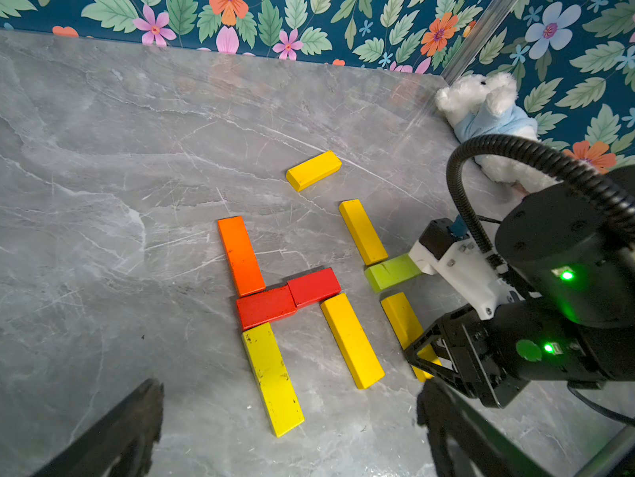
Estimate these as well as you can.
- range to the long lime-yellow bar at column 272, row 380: 25cm
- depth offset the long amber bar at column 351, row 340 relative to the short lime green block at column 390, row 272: -6cm
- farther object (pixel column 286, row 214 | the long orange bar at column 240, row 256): pixel column 286, row 214
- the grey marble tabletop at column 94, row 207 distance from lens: 27cm
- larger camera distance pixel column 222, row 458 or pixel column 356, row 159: pixel column 356, row 159
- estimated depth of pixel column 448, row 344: 24cm
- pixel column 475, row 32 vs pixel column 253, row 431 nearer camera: pixel column 253, row 431
